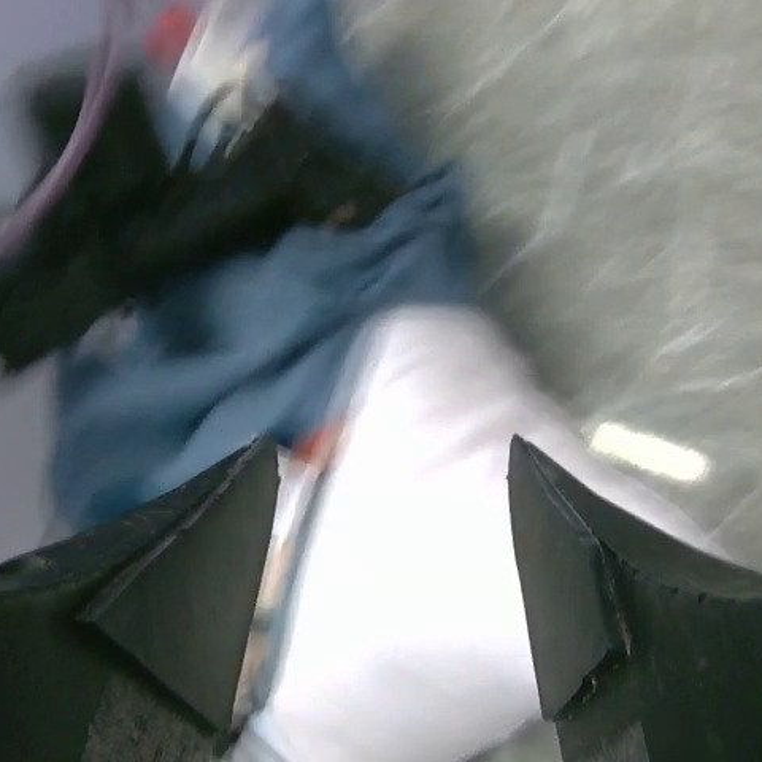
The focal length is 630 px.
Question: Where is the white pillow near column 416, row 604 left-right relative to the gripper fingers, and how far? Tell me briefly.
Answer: Approximately 7 mm right.

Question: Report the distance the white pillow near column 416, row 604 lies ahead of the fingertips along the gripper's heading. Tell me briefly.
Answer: 18 mm in the pointing direction.

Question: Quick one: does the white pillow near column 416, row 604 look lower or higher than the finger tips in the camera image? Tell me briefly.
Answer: In the camera image, the white pillow near column 416, row 604 appears lower than the finger tips.

